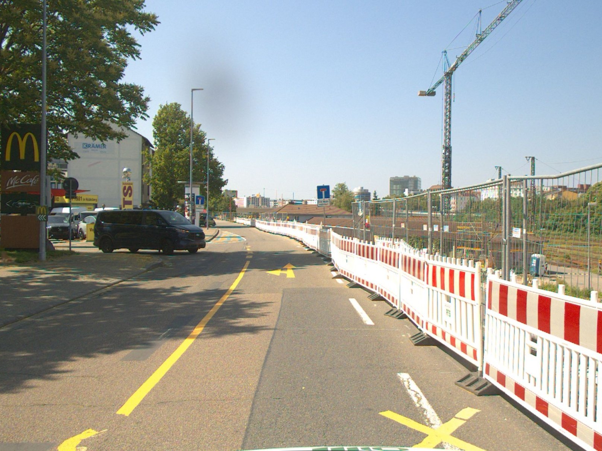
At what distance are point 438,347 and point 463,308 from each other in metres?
1.37

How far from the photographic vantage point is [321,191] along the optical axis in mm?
28407

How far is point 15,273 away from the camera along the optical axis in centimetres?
1677

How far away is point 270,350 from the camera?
7272 mm

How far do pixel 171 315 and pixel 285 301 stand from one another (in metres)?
2.36

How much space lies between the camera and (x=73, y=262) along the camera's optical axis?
20.9 meters

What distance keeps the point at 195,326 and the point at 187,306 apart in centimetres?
249

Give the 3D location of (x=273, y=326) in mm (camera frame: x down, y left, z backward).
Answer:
(1405, 402, -8950)

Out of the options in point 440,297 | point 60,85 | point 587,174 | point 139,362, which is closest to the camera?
point 587,174

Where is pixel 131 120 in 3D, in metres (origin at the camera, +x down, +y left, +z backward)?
(-4.24, 7.17, -26.10)

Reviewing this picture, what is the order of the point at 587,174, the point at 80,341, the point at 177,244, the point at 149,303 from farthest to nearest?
the point at 177,244, the point at 149,303, the point at 80,341, the point at 587,174

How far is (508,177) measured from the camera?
635 cm

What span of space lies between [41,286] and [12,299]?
7.55 ft

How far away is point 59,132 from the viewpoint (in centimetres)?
2427

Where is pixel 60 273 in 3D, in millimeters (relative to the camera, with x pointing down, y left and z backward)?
(1265, 6621, -17066)

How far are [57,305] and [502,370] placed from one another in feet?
30.0

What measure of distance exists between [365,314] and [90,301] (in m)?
5.89

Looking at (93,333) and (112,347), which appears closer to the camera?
(112,347)

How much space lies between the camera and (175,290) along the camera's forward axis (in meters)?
14.4

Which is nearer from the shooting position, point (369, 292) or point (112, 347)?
point (112, 347)

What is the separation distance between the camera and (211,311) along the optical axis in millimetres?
10704

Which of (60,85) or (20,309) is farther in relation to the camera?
(60,85)

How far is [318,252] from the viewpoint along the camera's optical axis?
2698 centimetres
